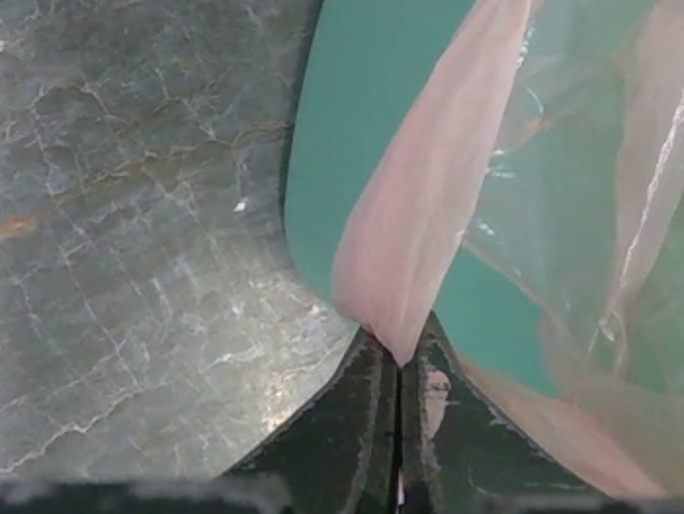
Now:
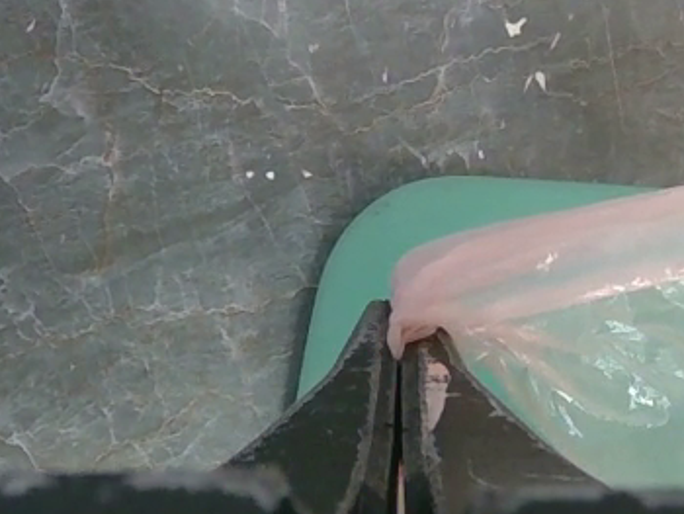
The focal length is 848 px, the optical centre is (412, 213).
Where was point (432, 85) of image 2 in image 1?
out of view
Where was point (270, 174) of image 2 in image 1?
out of view
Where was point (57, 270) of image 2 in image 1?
out of view
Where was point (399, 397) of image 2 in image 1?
on the gripper
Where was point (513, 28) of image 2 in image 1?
out of view
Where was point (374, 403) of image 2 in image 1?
on the gripper
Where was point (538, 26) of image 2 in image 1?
out of view
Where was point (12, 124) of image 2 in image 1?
out of view
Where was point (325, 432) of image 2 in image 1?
on the gripper
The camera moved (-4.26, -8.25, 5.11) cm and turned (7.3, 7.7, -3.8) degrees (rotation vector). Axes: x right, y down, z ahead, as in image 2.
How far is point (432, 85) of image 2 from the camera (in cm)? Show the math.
Match in image 1: out of view, so can't triangulate
Depth by eye ≈ 31.4 cm
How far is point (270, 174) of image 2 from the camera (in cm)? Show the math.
Match in image 1: out of view, so can't triangulate
Depth by eye ≈ 28.1 cm
